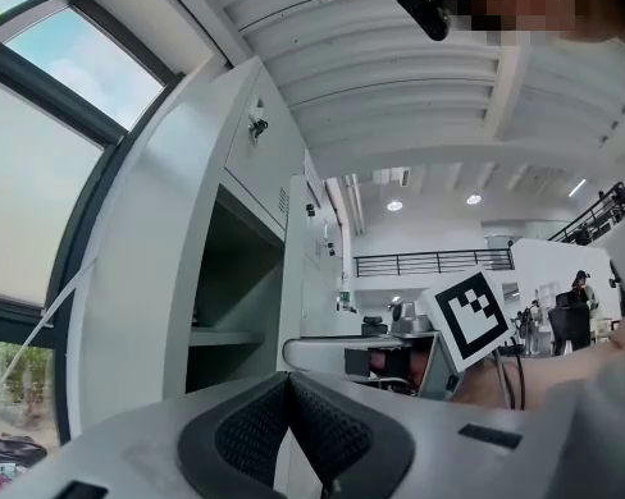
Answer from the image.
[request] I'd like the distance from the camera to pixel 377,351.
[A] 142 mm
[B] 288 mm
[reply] A
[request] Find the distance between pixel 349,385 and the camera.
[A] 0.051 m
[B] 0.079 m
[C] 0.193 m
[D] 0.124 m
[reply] B
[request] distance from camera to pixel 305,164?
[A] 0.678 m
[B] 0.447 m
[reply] A
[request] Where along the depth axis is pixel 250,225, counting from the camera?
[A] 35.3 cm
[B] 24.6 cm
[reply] A
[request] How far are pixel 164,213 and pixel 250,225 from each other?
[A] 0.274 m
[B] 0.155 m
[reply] B
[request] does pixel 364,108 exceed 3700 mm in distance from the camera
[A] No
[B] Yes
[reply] A
